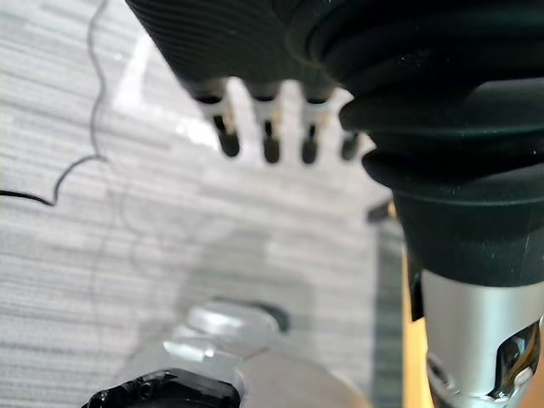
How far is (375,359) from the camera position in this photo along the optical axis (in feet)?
2.039

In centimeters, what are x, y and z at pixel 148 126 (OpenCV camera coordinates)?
(-30.8, -20.2, 60.4)

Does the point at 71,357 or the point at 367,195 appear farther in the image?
the point at 367,195

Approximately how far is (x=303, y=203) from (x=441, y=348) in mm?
605

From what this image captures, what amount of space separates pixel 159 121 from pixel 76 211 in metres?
0.266

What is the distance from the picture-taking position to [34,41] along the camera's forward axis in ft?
1.867

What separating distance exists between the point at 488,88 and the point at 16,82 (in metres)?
0.805

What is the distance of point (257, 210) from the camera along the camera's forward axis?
0.636 m

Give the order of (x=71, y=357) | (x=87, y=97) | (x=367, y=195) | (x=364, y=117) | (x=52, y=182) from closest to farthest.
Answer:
(x=364, y=117) < (x=71, y=357) < (x=52, y=182) < (x=87, y=97) < (x=367, y=195)

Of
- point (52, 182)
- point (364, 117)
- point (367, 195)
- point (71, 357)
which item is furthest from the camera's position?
point (367, 195)

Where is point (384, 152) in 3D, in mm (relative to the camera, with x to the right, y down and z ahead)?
(29, -17, 72)

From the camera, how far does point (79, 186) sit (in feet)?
1.713

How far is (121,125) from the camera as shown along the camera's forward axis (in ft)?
1.916

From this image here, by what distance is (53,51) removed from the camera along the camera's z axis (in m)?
0.579

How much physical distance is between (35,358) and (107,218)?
0.844ft

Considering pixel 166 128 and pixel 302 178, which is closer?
pixel 166 128

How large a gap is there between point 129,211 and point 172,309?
0.221 meters

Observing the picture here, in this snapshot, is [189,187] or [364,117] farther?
[189,187]

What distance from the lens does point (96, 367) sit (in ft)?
1.480

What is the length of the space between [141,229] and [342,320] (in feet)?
1.640

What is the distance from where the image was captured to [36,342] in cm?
43.3

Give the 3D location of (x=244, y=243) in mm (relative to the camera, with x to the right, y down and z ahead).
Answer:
(-84, 71, 601)

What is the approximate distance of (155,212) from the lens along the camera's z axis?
55.7 cm
